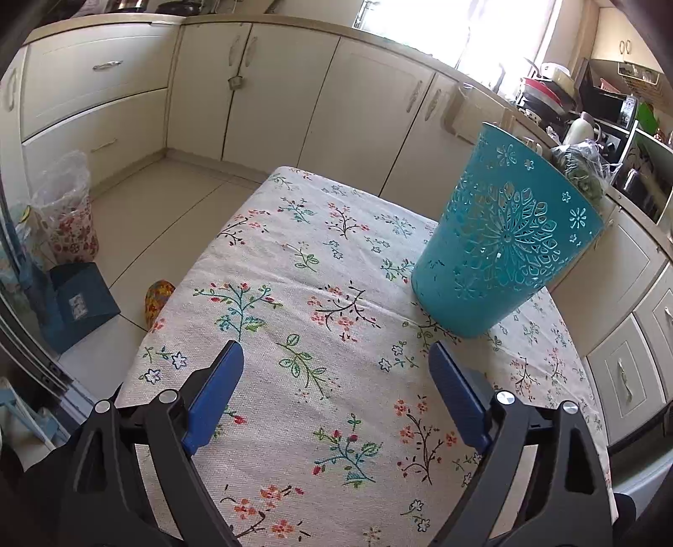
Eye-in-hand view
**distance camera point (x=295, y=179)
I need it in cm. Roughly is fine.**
Somewhere near 30 cm.

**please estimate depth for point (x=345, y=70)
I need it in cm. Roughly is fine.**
Close to 72 cm.

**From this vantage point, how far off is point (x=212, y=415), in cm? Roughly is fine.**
That's 8 cm.

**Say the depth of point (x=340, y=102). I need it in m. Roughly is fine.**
The depth is 0.81 m.

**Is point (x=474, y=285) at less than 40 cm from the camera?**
Yes.

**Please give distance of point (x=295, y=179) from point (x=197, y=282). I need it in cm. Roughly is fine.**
Close to 19 cm.

